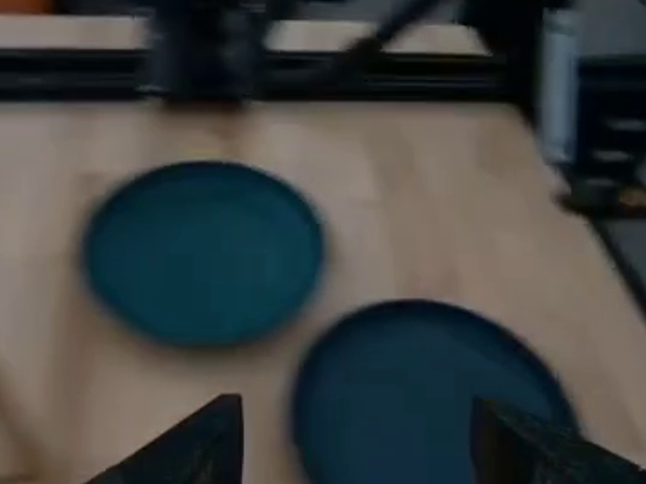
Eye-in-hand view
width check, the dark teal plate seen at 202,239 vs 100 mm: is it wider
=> yes
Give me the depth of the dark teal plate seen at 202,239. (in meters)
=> 0.496 m
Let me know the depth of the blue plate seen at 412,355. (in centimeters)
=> 43.9 cm
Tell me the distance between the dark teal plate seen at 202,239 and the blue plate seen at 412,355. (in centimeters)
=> 20.0 cm
